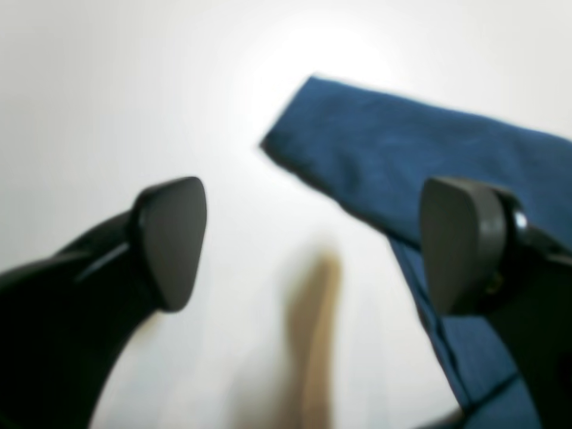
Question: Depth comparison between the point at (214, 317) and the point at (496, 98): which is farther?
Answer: That's the point at (496, 98).

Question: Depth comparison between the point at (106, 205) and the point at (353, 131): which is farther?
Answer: That's the point at (353, 131).

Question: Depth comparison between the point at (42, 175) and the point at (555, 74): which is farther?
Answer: That's the point at (555, 74).

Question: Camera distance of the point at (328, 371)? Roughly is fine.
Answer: Maybe 161 mm.

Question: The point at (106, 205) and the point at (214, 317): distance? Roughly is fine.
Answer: It comes to 67 mm.

